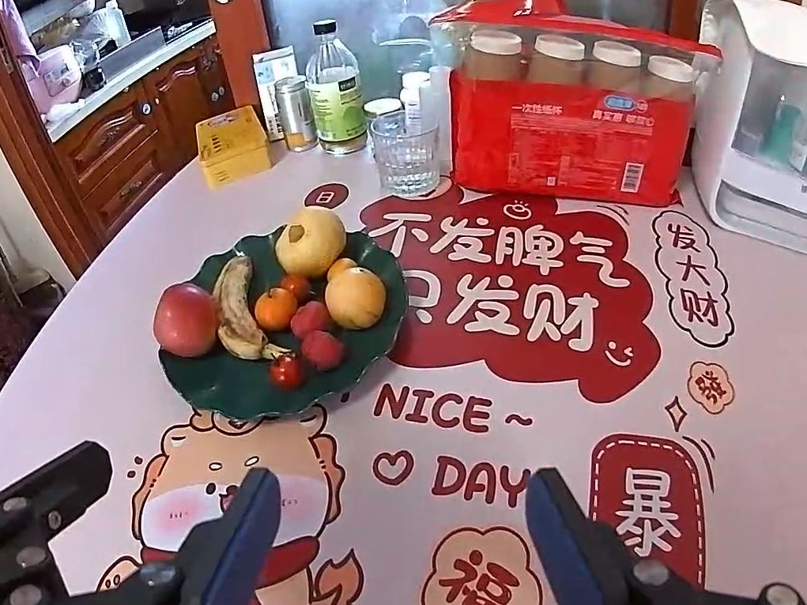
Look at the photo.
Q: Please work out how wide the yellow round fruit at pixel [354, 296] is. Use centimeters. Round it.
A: ~5 centimeters.
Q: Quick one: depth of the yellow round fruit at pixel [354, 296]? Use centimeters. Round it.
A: ~41 centimeters.
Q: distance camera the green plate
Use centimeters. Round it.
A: ~40 centimeters.
